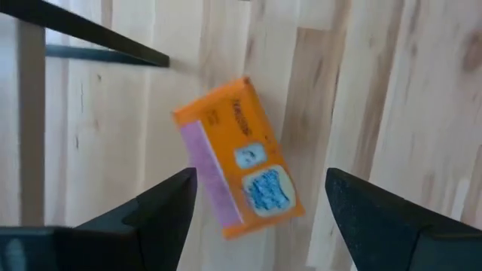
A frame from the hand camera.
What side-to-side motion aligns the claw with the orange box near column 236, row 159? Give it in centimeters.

It comes to 1.3 centimeters left.

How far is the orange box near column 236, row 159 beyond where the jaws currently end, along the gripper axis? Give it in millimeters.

Estimated 7 millimeters.

